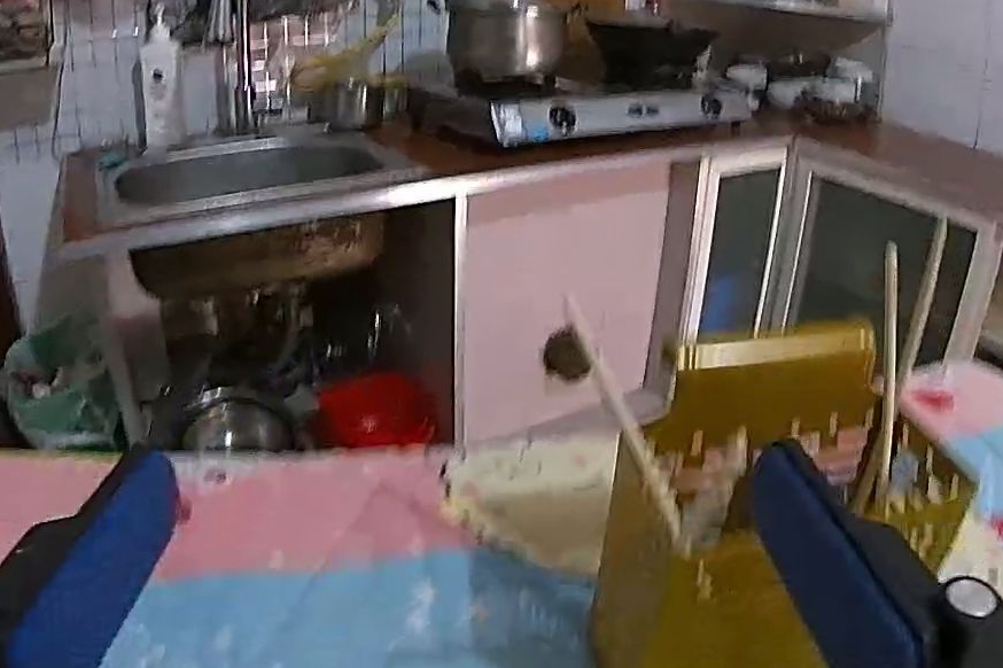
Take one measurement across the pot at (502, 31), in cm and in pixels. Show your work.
True size ≈ 23.2 cm
Opposite edges: (447, 27), (566, 24)
Size in the image = √((566 − 447)² + (27 − 24)²) = 119 px
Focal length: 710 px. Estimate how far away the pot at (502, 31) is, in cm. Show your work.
Depth = focal length × true size ÷ size in the image = 710 × 23.2 ÷ 119 = 138.4 cm
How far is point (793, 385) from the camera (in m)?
0.290
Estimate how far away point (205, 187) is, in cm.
107.1
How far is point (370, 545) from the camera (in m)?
0.372
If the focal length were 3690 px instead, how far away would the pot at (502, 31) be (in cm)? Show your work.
Depth = focal length × true size ÷ size in the image = 3690 × 23.2 ÷ 119 = 719.4 cm
